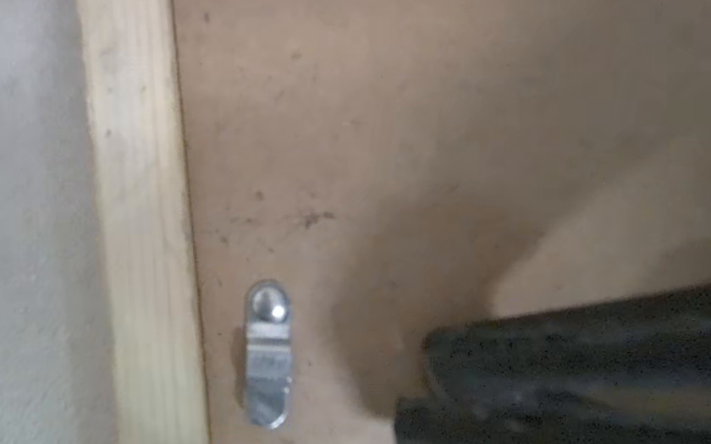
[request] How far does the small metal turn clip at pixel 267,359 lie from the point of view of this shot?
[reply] 10.4 centimeters
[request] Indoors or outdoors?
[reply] Indoors
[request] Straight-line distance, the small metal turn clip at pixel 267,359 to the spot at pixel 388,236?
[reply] 3.0 centimeters
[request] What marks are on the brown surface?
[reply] It has a few small dark scuffs and specks.
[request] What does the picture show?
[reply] A shiny metal clip is fixed to a brown panel beside a pale wooden strip, with dark gripper fingers reaching in from the right.
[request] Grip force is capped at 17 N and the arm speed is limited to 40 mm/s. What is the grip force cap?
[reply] 17 N
